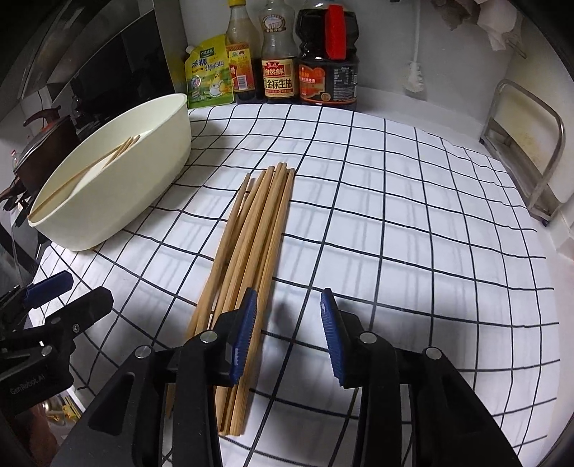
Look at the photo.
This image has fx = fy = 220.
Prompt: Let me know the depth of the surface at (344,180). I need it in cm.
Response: 21.6 cm.

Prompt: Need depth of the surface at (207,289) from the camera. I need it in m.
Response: 0.152 m.

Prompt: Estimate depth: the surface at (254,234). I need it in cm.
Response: 18.0 cm.

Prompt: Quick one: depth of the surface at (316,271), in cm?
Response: 15.9 cm.

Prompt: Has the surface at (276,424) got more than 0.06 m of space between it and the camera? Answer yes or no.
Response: Yes.

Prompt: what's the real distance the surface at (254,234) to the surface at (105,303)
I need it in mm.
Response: 128 mm.

